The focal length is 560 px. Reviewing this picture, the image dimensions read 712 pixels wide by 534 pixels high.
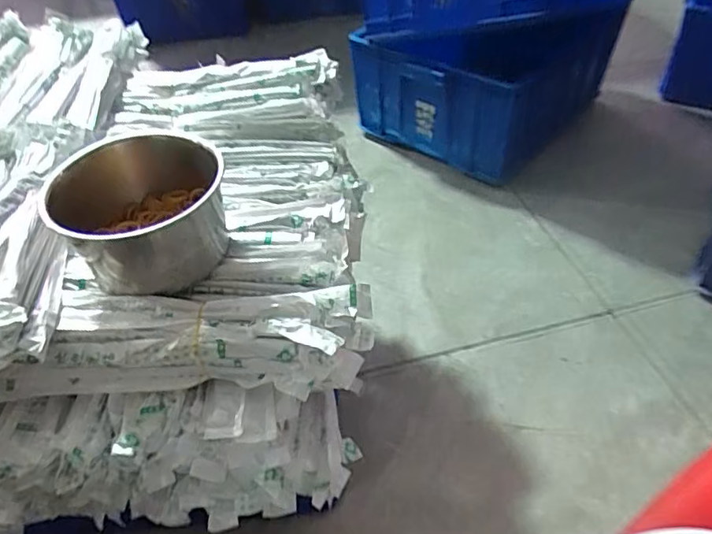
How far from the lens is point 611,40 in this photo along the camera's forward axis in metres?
1.279

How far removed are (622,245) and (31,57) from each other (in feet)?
3.350

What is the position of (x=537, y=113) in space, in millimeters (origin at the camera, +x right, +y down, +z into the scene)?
(373, -316, 1151)

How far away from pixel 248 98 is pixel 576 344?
0.608m

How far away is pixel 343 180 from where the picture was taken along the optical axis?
1.927 feet

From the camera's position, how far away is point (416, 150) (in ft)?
4.121

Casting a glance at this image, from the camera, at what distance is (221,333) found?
411 millimetres

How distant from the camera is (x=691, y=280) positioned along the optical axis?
36.95 inches

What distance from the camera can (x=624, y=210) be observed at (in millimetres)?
1120

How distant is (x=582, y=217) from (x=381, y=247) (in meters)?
0.404

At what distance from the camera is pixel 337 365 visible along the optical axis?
0.425m

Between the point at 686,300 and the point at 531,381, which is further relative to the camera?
the point at 686,300

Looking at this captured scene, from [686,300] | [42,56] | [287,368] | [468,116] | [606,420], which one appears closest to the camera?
[287,368]

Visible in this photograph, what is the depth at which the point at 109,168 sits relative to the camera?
44.8 cm

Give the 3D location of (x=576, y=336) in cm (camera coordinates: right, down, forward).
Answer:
(35.0, 11.1, 89.0)

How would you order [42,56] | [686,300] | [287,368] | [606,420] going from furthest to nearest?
[686,300] > [606,420] > [42,56] > [287,368]

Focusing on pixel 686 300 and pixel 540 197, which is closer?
pixel 686 300

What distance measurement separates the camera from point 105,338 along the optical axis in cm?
41.7

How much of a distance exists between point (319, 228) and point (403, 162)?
2.595 ft

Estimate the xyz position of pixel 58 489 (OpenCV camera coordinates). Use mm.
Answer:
(-226, 169, 425)

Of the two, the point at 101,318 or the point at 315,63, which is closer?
the point at 101,318

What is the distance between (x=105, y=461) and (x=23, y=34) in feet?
1.891

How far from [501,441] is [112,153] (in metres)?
0.612
